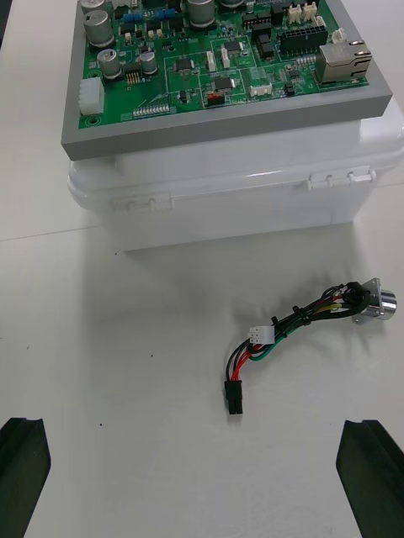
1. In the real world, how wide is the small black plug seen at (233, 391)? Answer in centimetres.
1.3 cm
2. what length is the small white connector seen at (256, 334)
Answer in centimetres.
2.1 cm
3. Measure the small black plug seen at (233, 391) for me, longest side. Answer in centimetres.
2.5 cm
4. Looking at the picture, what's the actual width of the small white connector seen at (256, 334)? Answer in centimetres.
1.3 cm
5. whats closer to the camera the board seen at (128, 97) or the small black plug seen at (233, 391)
the board
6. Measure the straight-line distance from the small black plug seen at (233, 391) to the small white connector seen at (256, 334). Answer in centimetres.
5.1 cm
